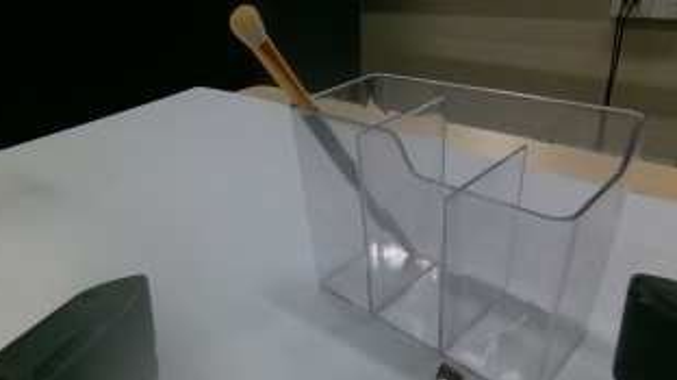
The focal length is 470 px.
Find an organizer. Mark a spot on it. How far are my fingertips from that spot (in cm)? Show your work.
Where the fingertips would meet: at (377, 287), depth ≈ 11.2 cm
Organizer: at (396, 146), depth ≈ 17.0 cm
Ahead = object depth - fingertip depth = 17.0 - 11.2 = 5.8 cm
Right of the fingertips ≈ 1.1 cm
Down from the fingertips ≈ -4.7 cm
Total distance = sqrt(ahead^2 + right^2 + down^2) = sqrt(5.8^2 + 1.1^2 + (-4.7)^2) = 7.5 cm
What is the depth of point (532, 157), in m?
0.193
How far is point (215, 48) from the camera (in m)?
1.004
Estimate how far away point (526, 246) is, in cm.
15.0
